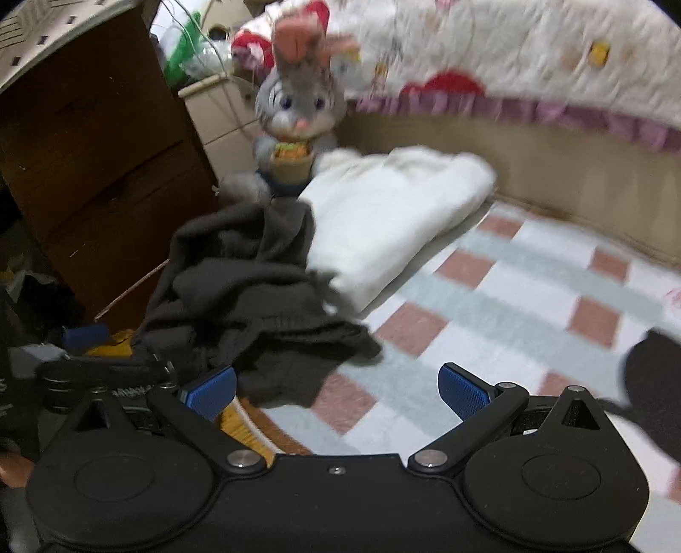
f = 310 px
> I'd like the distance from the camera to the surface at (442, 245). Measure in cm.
48.1 centimeters from the camera.
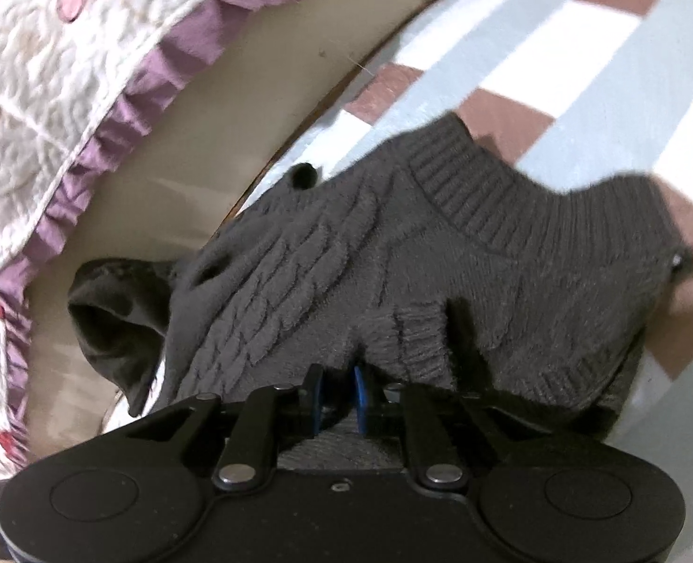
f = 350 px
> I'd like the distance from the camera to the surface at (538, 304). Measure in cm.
11.6 centimeters from the camera.
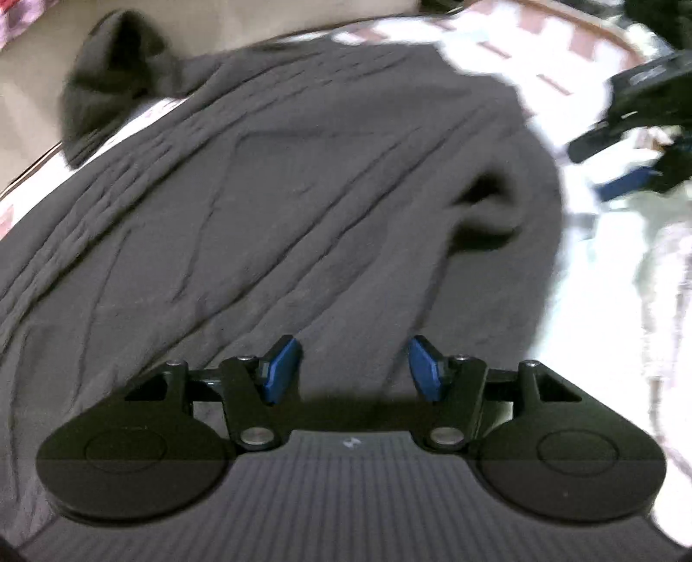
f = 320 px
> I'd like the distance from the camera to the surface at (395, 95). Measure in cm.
29.5 centimeters from the camera.
